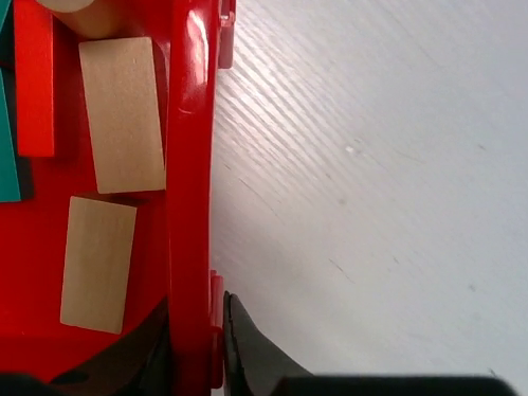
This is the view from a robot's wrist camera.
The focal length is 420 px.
width across the tan cube located at [117, 67]: 2.3 cm
the tan cube located at [117, 67] major axis length: 4.8 cm
the red block located at [35, 24] depth value: 12.9 cm
